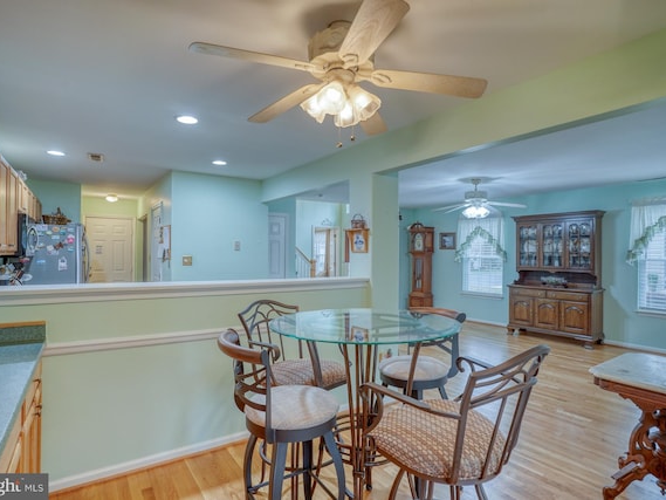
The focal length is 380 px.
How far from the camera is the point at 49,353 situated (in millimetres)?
2106

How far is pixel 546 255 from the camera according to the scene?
6221mm

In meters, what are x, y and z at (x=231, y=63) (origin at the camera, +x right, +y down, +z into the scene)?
(-0.55, -1.00, 2.04)

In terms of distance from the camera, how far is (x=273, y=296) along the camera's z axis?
9.51 ft

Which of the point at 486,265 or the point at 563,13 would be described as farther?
the point at 486,265

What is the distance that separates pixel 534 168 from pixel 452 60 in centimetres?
302

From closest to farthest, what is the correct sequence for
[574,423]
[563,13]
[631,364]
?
[563,13] < [631,364] < [574,423]

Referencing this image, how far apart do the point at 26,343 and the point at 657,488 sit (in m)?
3.60

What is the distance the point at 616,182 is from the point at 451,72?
4.65 m

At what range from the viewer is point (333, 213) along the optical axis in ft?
29.7

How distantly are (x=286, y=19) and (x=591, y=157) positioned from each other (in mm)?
3701

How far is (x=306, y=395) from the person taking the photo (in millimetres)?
1753

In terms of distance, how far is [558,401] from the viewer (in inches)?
137

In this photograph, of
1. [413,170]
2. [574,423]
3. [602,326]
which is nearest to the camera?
[574,423]

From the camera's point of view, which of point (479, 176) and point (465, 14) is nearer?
point (465, 14)

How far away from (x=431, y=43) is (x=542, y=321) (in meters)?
5.58

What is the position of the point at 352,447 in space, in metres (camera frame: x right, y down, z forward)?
(0.10, 0.95, 1.81)

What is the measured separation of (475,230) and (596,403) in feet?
14.7

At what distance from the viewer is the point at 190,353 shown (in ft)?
8.37

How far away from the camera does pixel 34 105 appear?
8.67 feet

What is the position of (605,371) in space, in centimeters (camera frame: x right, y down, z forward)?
(155, 69, 211)

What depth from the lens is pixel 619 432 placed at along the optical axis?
2.85 m

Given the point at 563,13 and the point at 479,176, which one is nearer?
the point at 563,13
